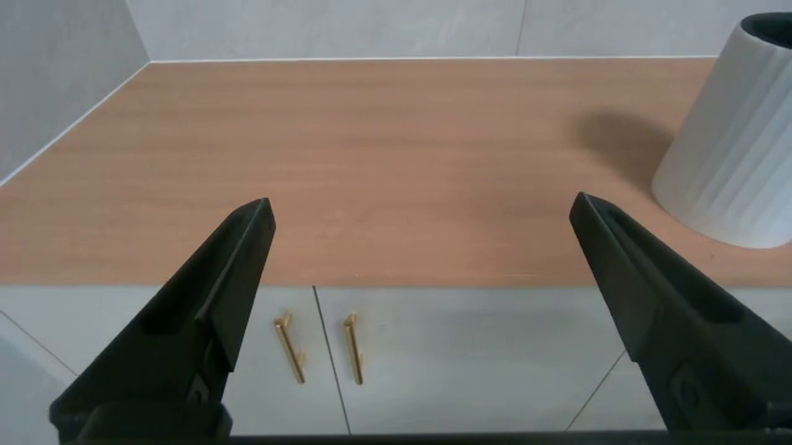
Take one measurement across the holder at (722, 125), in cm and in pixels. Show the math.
Real size ≈ 20.6 cm
Edges: (722, 50), (722, 241)
Size in pixels = 241 − 50 = 191 px
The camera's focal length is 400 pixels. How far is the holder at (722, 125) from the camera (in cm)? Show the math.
Depth = focal length × real size / size in pixels = 400 × 20.6 / 191 = 43.1 cm
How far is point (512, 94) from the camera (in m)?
0.728
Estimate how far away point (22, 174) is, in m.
0.559
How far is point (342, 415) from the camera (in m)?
0.753
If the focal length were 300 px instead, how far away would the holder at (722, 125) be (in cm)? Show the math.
Depth = focal length × real size / size in pixels = 300 × 20.6 / 191 = 32.4 cm
